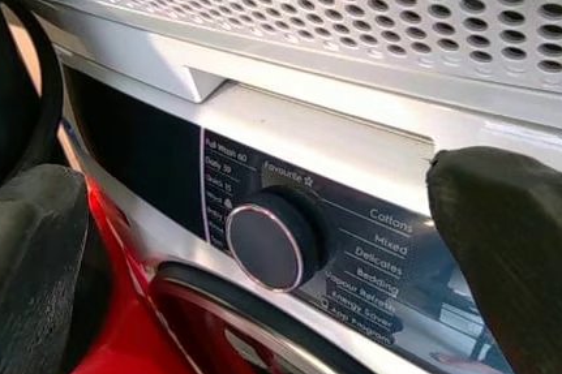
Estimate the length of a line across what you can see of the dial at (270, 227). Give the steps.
Real span ≈ 4.7 cm
Opposite edges: (248, 198), (308, 279)
Apparent span = √((308 − 248)² + (279 − 198)²) = 101 px
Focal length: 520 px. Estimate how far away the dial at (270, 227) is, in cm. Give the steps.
Distance = focal length × real span / apparent span = 520 × 4.7 / 101 = 24.2 cm
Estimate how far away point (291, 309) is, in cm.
30.4
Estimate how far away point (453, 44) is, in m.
0.133
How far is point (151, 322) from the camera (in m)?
0.451
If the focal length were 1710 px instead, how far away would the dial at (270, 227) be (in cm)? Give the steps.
Distance = focal length × real span / apparent span = 1710 × 4.7 / 101 = 79.6 cm
